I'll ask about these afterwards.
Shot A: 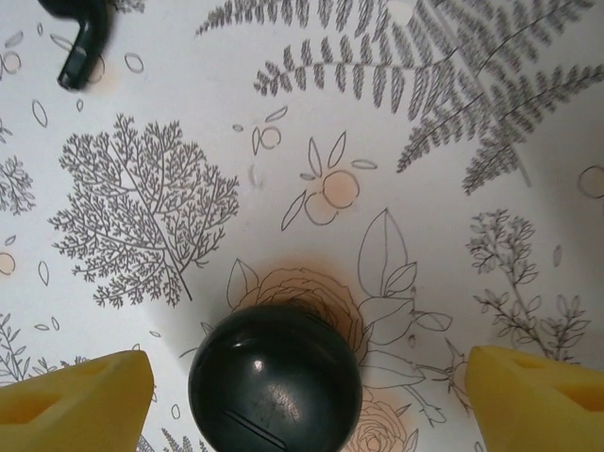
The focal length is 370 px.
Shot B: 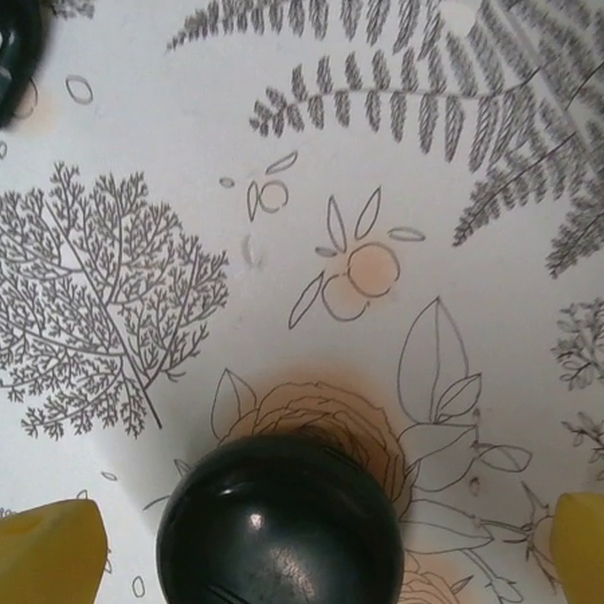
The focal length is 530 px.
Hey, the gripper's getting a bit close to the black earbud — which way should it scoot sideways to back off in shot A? right
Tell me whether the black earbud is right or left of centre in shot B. left
